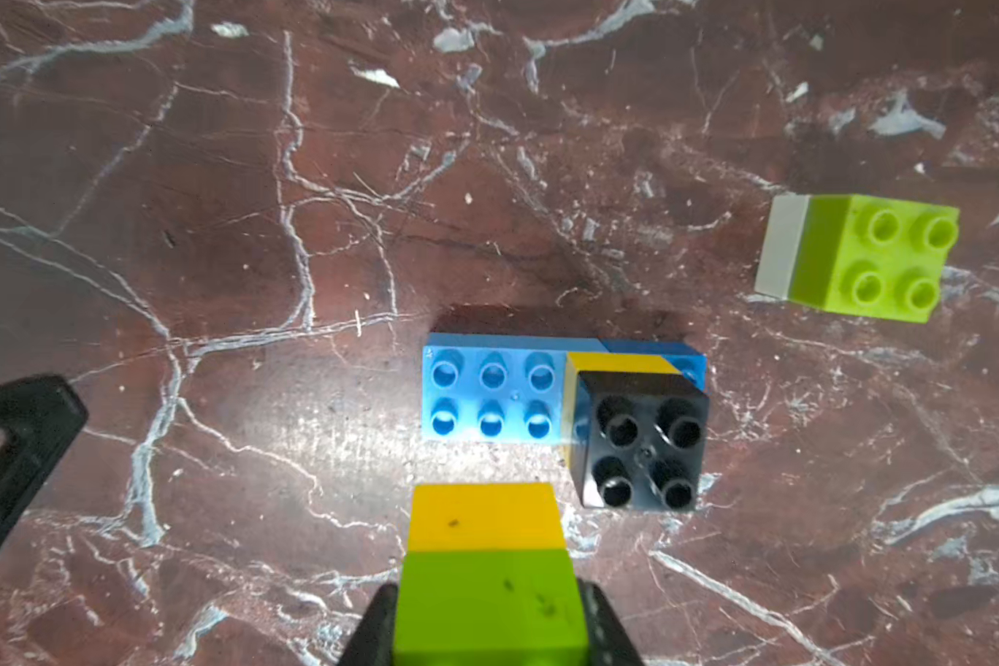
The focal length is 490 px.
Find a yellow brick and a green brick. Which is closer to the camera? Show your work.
Yellow brick: at (461, 515), depth ≈ 10.2 cm
Green brick: at (490, 618), depth ≈ 7.8 cm
Compare the depths: 7.8 < 10.2
Closer to the camera: green brick
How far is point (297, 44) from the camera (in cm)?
16.3
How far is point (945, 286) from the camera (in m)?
0.183
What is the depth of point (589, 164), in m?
0.172
